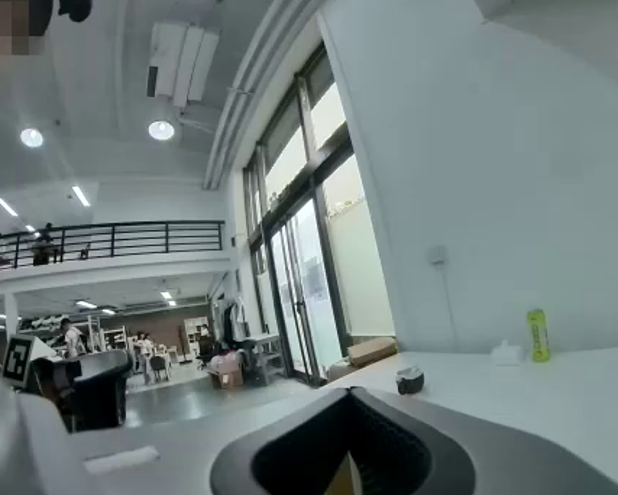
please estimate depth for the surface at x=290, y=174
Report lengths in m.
3.50
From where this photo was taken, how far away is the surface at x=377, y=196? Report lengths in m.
1.43
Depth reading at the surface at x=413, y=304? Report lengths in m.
1.16
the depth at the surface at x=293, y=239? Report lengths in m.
3.19
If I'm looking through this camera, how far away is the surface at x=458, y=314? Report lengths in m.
0.92
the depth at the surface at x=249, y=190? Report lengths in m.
5.03
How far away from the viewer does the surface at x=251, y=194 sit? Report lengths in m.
4.91
